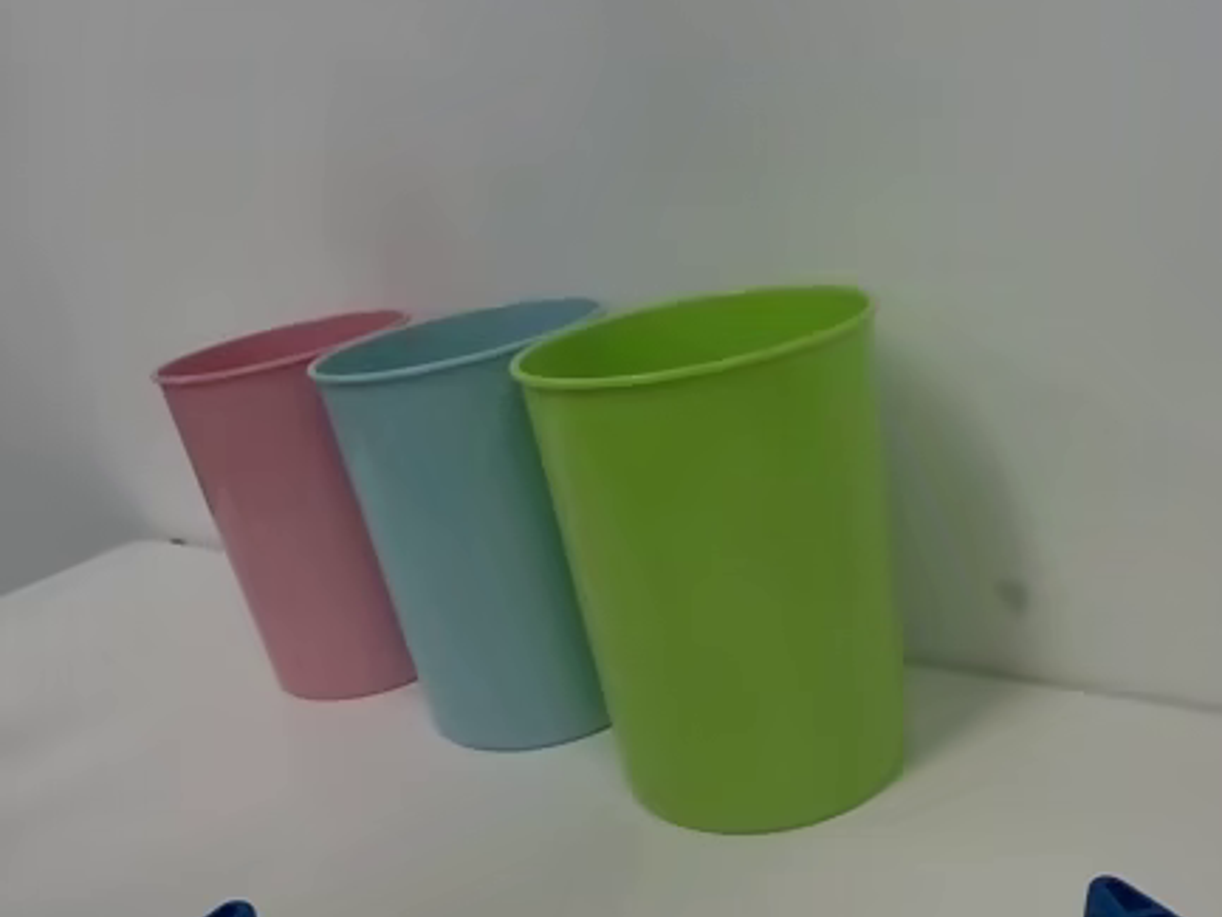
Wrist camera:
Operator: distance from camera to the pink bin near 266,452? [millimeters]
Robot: 657 millimeters.
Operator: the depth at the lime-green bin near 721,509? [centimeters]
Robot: 44.8 centimeters.
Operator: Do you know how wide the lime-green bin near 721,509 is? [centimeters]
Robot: 14.1 centimeters.
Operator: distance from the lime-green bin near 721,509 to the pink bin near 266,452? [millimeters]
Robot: 336 millimeters.
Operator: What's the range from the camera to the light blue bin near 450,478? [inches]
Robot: 22.1 inches.
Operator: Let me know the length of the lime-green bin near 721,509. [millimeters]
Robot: 264 millimeters.
